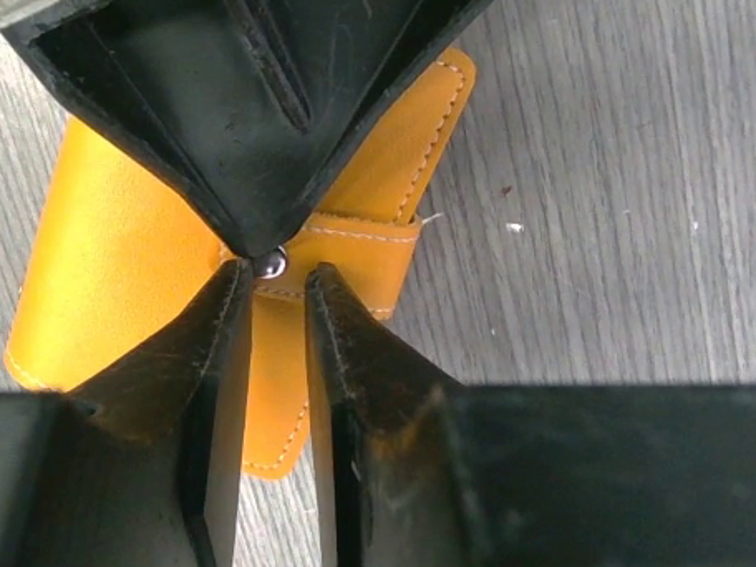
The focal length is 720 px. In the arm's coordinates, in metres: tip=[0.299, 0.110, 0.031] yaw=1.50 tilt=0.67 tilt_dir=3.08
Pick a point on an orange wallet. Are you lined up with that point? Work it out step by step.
Orange wallet: pixel (128, 251)
Going straight down, the gripper lands at: (273, 276)
Offset right in the picture ≈ -0.029 m
Offset up in the picture ≈ 0.006 m
Picture right, in the arm's axes = (cos(yaw), sin(yaw)) = (cos(1.50), sin(1.50)) = (0.071, 0.997)
Picture up, in the arm's axes = (-sin(yaw), cos(yaw)) = (-0.997, 0.071)
Move = offset right × picture right + offset up × picture up = -0.029 × (0.071, 0.997) + 0.006 × (-0.997, 0.071) = (-0.008, -0.028) m
New position = tip + move = (0.299, 0.110) + (-0.008, -0.028) = (0.291, 0.082) m
Distance to move = √((-0.008)² + (-0.028)²) = 0.029 m
Lined up (within 0.02 m)? 0.029 ≥ 0.02, so no
